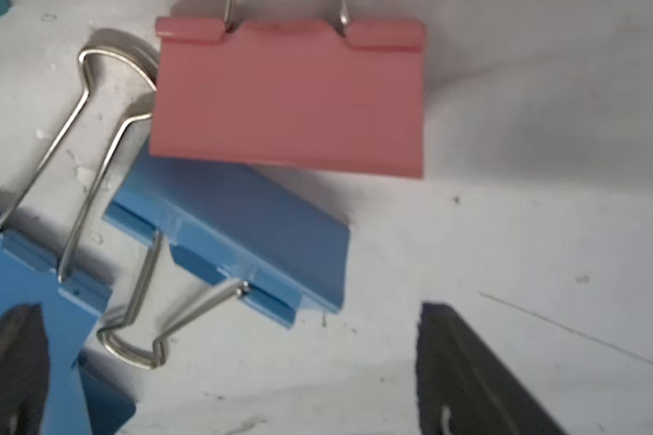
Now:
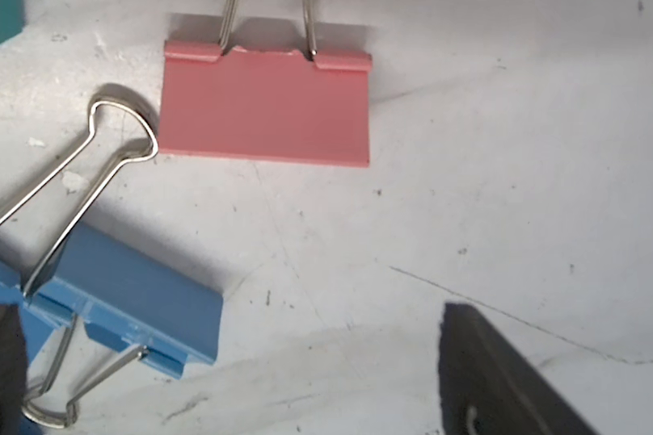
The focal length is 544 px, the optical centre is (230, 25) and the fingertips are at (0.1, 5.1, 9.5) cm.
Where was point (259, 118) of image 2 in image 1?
[274, 109]
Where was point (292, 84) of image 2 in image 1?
[318, 66]
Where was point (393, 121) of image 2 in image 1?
[465, 108]
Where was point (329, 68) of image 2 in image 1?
[366, 44]
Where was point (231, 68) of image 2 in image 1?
[241, 47]
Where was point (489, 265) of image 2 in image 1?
[624, 300]
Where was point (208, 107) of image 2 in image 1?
[216, 98]
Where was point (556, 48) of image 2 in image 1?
out of view
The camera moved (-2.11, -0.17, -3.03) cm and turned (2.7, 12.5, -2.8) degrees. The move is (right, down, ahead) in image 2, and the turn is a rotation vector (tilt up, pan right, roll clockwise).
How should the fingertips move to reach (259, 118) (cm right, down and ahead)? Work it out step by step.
Match in image 1: (274, 109)
Lens distortion: small
Corrected for the turn = (274, 109) rotated by (-2.7, -12.5, 2.8) degrees = (150, 135)
Shift in x = 150 - 259 = -109 px
Pixels from centre = 150 - 230 = -80 px
Depth = (focal length * move right - pixels from centre * move ahead) / shift = (544 * (-2.11) - (-80) * (-3.03)) / (-109) = (-1147.84 - 242.4) / (-109) = -1390.24 / (-109) = 12.8 cm
Right of the camera = (x - centre x) * depth / focal length = (259 - 230) * 12.8 / 544 = 0.7 cm
Down from the camera = (y - centre y) * depth / focal length = (118 - 25) * 12.8 / 544 = 2.2 cm
Offset = (right, down, depth) - fingertips = (0.7, 2.2, 12.8) - (0.1, 5.1, 9.5) = (0.6, -2.9, 3.3) cm
Between the fingers? no
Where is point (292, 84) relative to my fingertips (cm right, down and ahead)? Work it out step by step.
Match in image 1: (318, 66)
Lens distortion: small
Corrected for the turn = (318, 66) rotated by (-2.7, -12.5, 2.8) degrees = (196, 93)
Shift in x = 196 - 292 = -96 px
Pixels from centre = 196 - 230 = -34 px
Depth = (focal length * move right - pixels from centre * move ahead) / shift = (544 * (-2.11) - (-34) * (-3.03)) / (-96) = (-1147.84 - 103.02) / (-96) = -1250.86 / (-96) = 13.0 cm
Right of the camera = (x - centre x) * depth / focal length = (292 - 230) * 13.0 / 544 = 1.5 cm
Down from the camera = (y - centre y) * depth / focal length = (84 - 25) * 13.0 / 544 = 1.4 cm
Offset = (right, down, depth) - fingertips = (1.5, 1.4, 13.0) - (0.1, 5.1, 9.5) = (1.4, -3.7, 3.5) cm
Between the fingers? no
